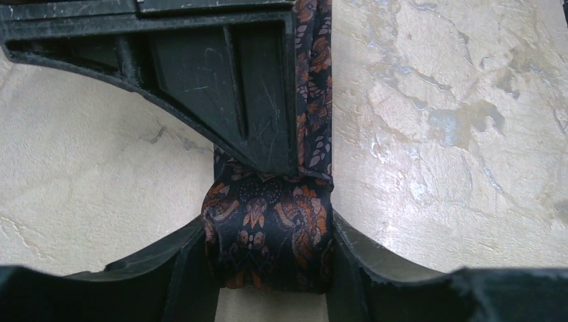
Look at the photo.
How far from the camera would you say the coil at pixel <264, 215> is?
115 mm.
